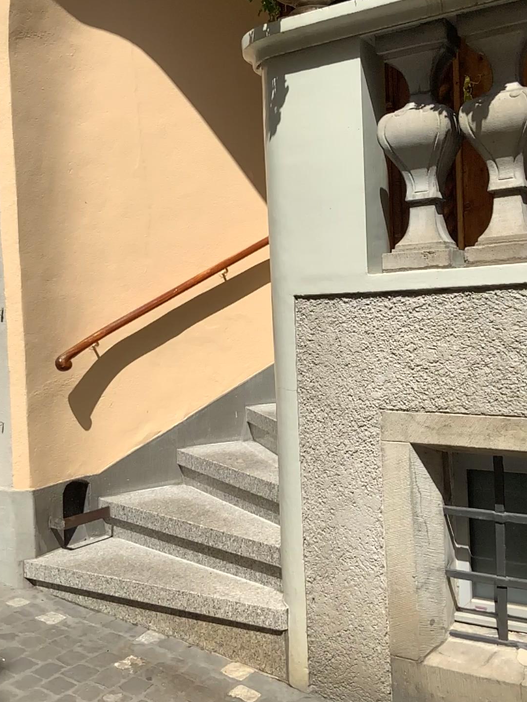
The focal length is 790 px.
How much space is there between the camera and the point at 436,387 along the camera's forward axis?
246 cm

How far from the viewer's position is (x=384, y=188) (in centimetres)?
257

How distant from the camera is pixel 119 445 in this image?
3928 millimetres

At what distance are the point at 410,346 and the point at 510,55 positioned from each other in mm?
930

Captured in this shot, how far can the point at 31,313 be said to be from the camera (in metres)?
3.61

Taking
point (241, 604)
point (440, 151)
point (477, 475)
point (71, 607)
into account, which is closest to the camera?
point (440, 151)

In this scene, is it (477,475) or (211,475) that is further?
(211,475)

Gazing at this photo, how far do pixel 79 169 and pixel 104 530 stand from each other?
1.74 metres

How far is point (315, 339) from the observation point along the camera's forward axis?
2.69 m

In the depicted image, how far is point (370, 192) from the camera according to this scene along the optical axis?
102 inches

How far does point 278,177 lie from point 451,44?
2.34ft

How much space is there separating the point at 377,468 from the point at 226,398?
1.70m

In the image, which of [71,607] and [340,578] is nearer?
[340,578]

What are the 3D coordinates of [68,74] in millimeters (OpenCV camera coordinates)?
(-923, -1310, 3721)

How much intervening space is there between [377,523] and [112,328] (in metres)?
1.84

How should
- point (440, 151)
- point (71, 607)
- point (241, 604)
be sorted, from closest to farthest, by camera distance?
point (440, 151), point (241, 604), point (71, 607)

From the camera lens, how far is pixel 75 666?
286 cm

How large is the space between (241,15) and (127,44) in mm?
698

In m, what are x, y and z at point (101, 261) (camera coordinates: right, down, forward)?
(-0.79, -0.44, 3.86)

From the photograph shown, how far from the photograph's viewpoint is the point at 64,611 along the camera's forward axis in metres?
3.31

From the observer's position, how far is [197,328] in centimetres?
411

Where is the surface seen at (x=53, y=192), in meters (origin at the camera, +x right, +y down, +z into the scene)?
(-0.98, -0.74, 3.69)

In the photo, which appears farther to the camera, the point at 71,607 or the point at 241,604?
the point at 71,607
